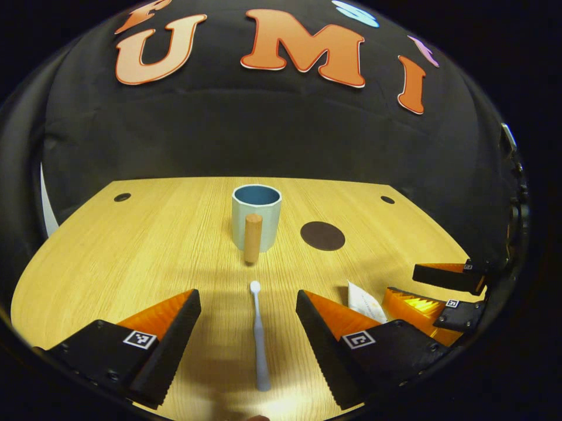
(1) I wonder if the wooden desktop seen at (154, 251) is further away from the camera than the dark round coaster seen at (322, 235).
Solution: No
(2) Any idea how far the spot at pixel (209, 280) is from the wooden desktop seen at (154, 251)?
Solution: Around 120 mm, point to point.
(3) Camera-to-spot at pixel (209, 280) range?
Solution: About 231 mm.
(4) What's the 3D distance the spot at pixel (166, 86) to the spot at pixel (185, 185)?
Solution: Roughly 333 mm.
